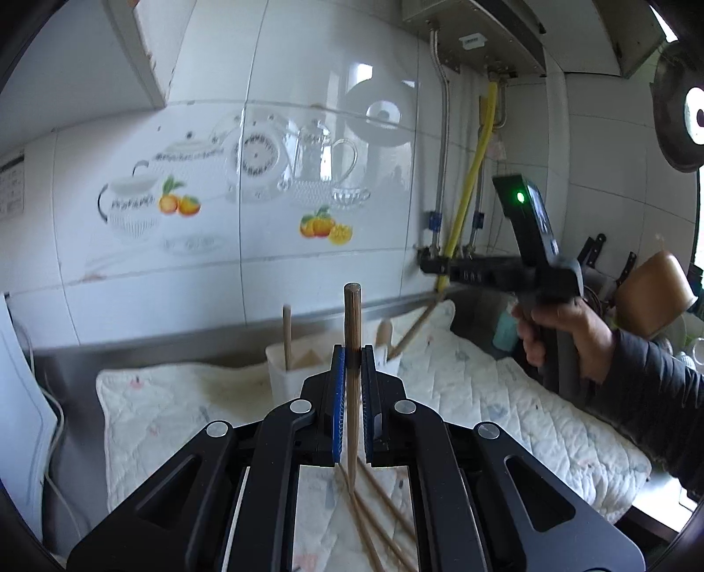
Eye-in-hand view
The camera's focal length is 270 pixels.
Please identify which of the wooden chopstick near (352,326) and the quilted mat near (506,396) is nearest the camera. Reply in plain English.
Of the wooden chopstick near (352,326) and the quilted mat near (506,396), the camera is closer to the wooden chopstick.
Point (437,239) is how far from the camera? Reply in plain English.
In camera coordinates, point (437,239) has a depth of 0.552 m.
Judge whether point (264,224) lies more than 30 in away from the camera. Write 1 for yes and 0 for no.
0
